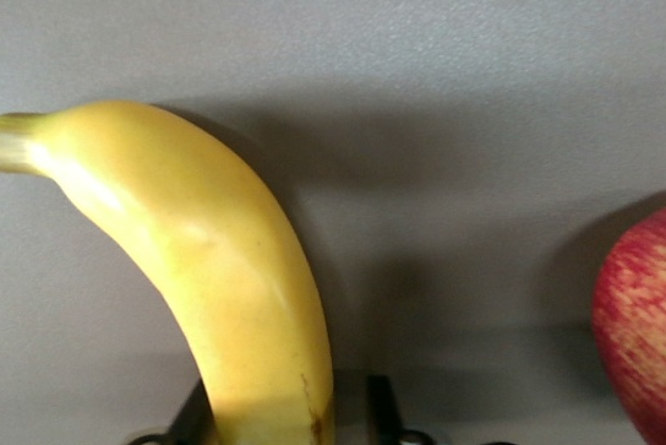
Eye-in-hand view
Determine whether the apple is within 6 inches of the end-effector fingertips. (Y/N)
Y
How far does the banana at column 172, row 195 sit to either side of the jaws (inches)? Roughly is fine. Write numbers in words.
left by one inch
